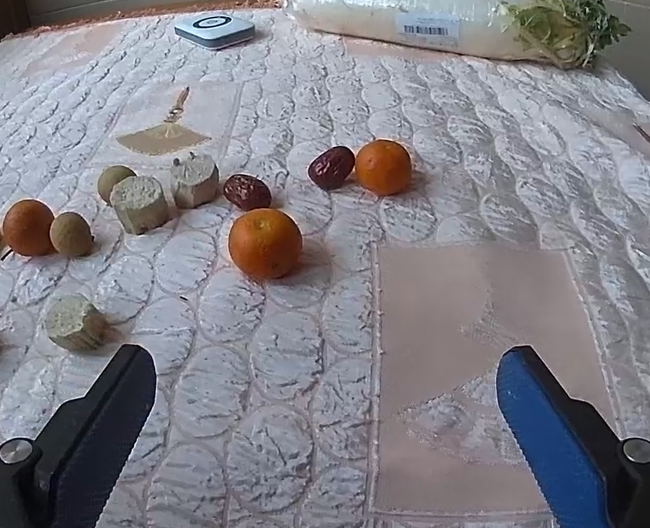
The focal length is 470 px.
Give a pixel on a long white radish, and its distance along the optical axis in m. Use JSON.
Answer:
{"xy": [415, 21], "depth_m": 0.386}

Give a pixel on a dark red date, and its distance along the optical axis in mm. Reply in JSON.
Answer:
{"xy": [331, 167], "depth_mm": 261}

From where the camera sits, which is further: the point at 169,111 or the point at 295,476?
the point at 169,111

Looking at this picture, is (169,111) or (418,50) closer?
(169,111)

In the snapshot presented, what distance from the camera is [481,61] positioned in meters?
0.397

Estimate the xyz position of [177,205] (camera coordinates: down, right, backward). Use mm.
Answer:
(-33, -85, -263)

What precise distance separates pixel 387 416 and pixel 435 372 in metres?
0.028

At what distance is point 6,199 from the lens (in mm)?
275

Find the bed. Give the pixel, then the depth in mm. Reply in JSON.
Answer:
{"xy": [469, 155], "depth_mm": 290}

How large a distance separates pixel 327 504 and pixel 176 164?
0.199 meters

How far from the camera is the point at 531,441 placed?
9.3cm

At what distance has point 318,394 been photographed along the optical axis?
18.2 cm

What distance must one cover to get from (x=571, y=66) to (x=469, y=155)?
0.200 metres

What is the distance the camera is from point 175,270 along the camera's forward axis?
0.747 ft

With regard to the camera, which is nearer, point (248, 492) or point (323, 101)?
point (248, 492)

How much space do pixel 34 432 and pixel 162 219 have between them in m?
0.135

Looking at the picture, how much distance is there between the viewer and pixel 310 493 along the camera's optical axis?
153 millimetres

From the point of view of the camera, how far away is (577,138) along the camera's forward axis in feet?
0.969

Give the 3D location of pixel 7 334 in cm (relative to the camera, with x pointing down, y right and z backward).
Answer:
(3.9, -15.9, -19.9)

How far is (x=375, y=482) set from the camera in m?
0.155
